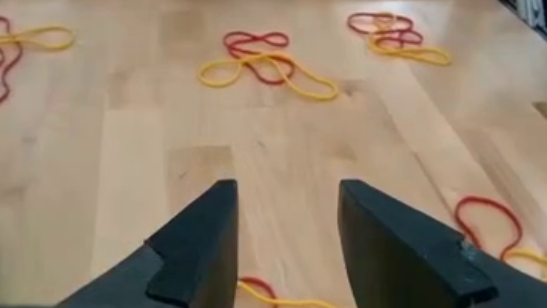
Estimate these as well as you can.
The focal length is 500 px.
Could you estimate how far the spot at <39, 22> is from the camera? Reply in plain English. The spot at <39, 22> has a depth from the camera of 47.4cm.
Could you estimate how far the spot at <359, 90> is from the camera? Reply in plain English. The spot at <359, 90> has a depth from the camera of 44.8cm.
Could you estimate how far the spot at <251, 307> is from the camera? Reply in plain English. The spot at <251, 307> has a depth from the camera of 28.2cm.
Could you estimate how far the spot at <365, 271> is from the camera? Reply in plain English. The spot at <365, 271> has a depth from the camera of 9.2cm.
Could you estimate how far the spot at <406, 65> is from the camera? Reply in plain English. The spot at <406, 65> has a depth from the camera of 48.8cm.
Could you estimate how far the spot at <150, 114> is from the camera? Reply in plain English. The spot at <150, 114> has a depth from the camera of 39.1cm.
Can you tell how far the spot at <422, 180> is from the camera? Reply in plain English. From the viewpoint of this photo, the spot at <422, 180> is 37.1cm away.
Distance between the spot at <251, 307> and the spot at <365, 271> please
Reply in plain English. The direct distance between the spot at <251, 307> and the spot at <365, 271> works out to 20.2cm.
